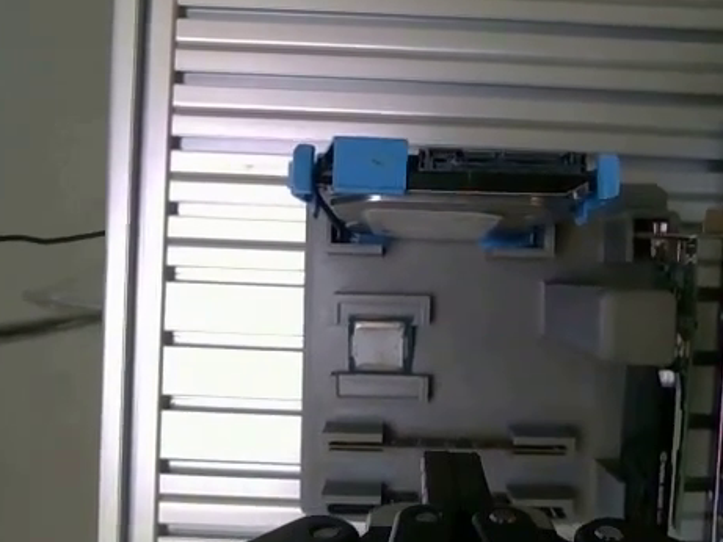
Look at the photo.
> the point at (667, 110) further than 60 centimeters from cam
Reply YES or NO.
NO
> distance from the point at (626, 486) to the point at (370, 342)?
16.2 centimeters
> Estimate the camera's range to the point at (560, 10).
37.0 centimeters
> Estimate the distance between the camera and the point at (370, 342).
36.1 centimeters
